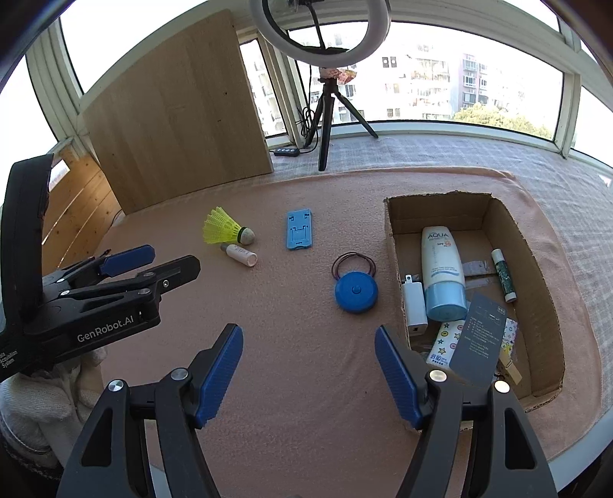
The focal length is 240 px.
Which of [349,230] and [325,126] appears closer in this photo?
[349,230]

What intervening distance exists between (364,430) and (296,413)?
0.237 ft

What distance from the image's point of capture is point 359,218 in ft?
1.149

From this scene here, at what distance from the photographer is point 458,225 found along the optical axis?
0.927ft

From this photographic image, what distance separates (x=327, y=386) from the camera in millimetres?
222

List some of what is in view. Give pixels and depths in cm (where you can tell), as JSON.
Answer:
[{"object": "dark card", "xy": [479, 341], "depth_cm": 17.2}, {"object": "charger", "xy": [416, 303], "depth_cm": 21.2}, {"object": "white AQUA tube", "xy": [441, 268], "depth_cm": 21.9}, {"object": "cardboard box", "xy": [518, 260]}, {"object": "disc", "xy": [356, 292], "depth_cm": 26.3}, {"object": "green stick", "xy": [504, 274], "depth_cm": 21.7}]

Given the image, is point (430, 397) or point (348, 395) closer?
point (430, 397)

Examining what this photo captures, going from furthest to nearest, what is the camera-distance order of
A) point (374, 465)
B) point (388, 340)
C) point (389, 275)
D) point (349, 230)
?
point (349, 230), point (389, 275), point (374, 465), point (388, 340)

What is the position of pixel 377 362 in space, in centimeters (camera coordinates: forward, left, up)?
(22.4, -7.2, -10.0)

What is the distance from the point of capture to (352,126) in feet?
1.740

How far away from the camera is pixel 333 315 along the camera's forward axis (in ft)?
0.878

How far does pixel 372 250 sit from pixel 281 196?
0.210 meters

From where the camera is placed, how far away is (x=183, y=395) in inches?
2.52

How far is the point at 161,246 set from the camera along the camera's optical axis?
0.438 metres

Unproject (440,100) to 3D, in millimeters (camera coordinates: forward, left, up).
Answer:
(434, -350, 436)

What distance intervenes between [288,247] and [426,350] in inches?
9.00

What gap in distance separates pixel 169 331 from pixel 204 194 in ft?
1.152

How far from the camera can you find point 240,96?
0.374 metres
